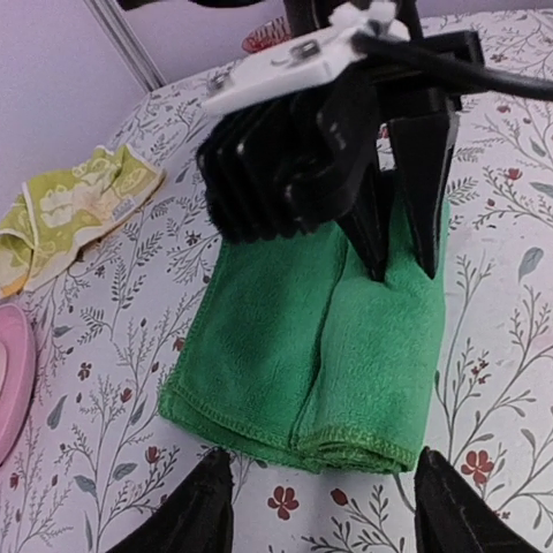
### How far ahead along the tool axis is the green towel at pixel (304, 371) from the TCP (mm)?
95 mm

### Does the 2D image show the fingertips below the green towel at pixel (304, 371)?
yes

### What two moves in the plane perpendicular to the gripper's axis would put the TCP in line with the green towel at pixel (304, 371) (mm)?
left 10 mm; down 46 mm

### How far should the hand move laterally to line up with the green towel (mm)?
left 10 mm

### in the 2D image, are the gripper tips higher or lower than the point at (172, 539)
higher

